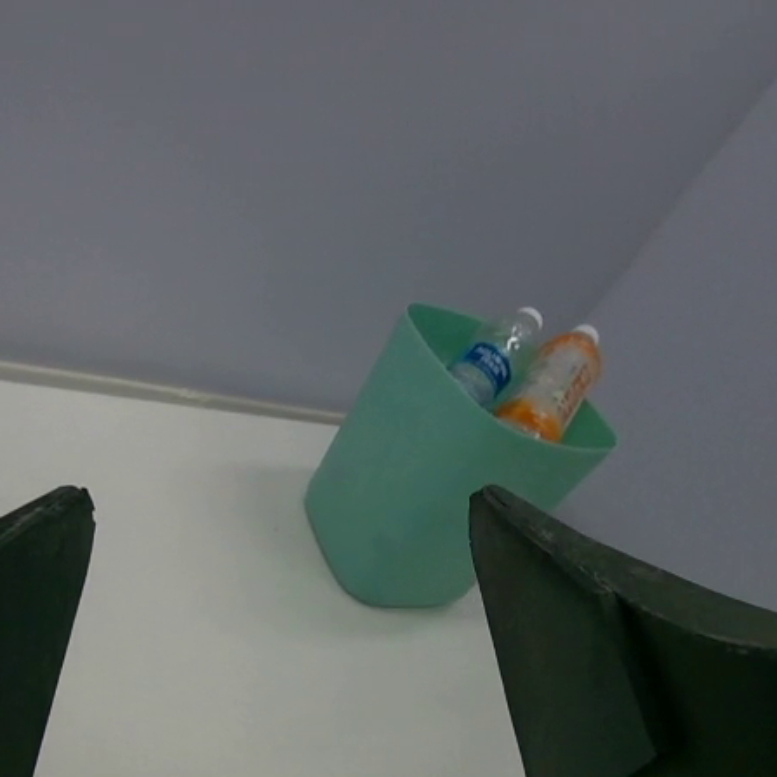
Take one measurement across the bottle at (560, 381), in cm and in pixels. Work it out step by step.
Real size ≈ 5.6 cm
Endpoints: (532, 364), (584, 396)
Size in pixels = √((584 − 532)² + (396 − 364)²) = 61 px
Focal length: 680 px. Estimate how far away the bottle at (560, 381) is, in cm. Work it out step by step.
Depth = focal length × real size ÷ size in pixels = 680 × 5.6 ÷ 61 = 62.4 cm
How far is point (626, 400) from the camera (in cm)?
98.6
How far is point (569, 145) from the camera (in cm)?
81.5
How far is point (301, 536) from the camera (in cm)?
74.2
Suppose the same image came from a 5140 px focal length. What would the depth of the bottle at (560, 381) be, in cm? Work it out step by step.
Depth = focal length × real size ÷ size in pixels = 5140 × 5.6 ÷ 61 = 471.9 cm
